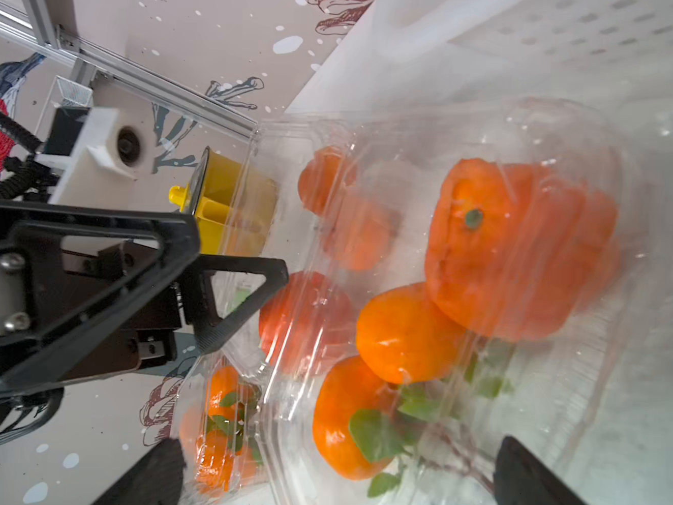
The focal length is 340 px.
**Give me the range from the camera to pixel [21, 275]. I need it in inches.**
5.0

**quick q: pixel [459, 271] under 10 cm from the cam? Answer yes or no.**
No.

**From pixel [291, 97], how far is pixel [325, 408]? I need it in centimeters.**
65.4

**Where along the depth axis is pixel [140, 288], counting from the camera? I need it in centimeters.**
12.6

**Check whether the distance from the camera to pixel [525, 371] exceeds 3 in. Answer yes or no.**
Yes.

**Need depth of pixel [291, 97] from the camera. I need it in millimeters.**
717

